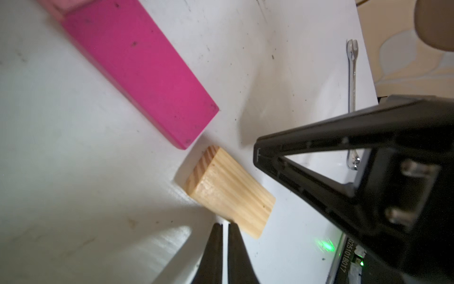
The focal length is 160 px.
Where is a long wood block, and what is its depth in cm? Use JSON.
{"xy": [117, 36], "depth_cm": 6.2}
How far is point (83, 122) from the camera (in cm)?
6.3
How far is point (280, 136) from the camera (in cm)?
8.8
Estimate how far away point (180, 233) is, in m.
0.088
